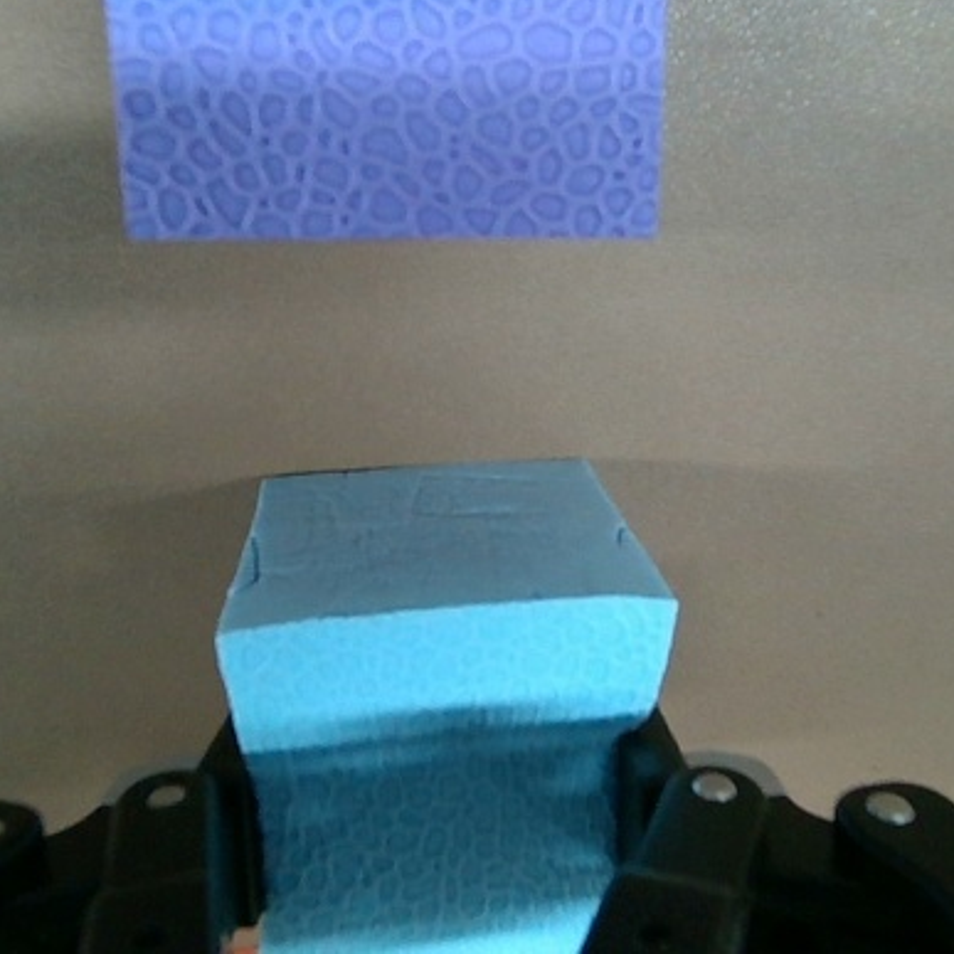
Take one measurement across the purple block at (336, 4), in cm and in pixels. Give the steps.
Real span ≈ 5.8 cm
Opposite edges: (104, 4), (666, 4)
Apparent span = 666 − 104 = 562 px
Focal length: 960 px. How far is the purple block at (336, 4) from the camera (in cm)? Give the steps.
Depth = focal length × real span ÷ apparent span = 960 × 5.8 ÷ 562 = 9.9 cm
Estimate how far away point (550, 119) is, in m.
0.10
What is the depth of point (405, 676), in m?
0.12
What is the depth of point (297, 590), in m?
0.12
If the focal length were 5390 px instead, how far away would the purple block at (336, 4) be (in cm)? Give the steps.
Depth = focal length × real span ÷ apparent span = 5390 × 5.8 ÷ 562 = 55.6 cm
